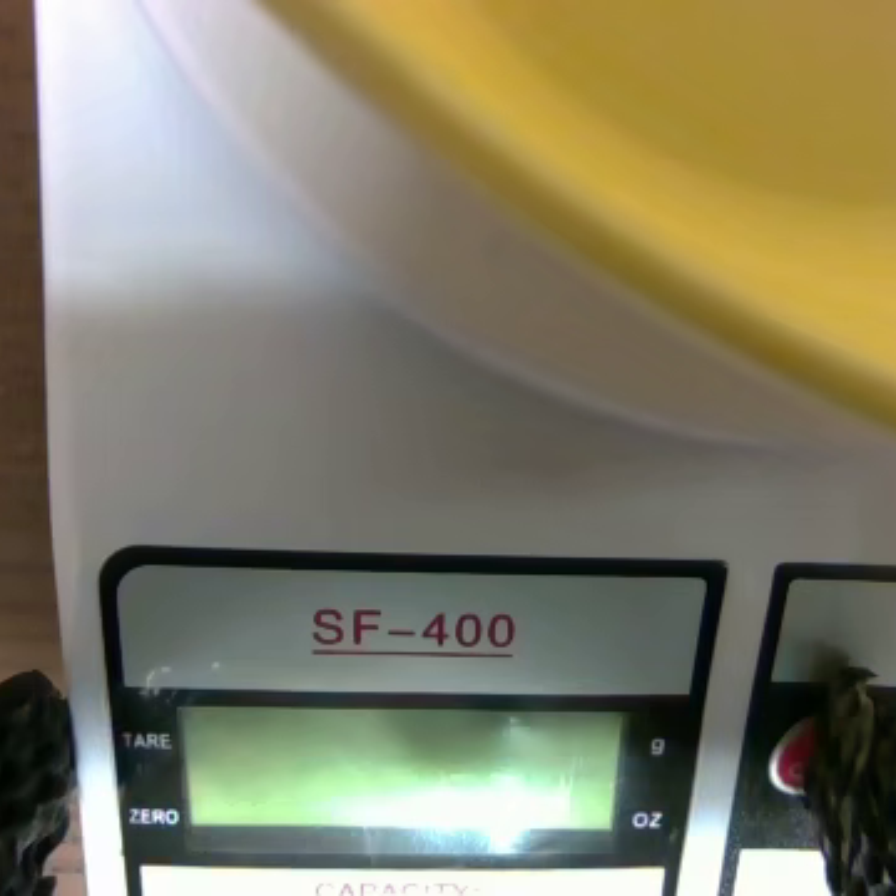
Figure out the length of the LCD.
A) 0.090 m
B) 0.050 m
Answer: B
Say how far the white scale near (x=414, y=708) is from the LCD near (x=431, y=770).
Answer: 0.009 m
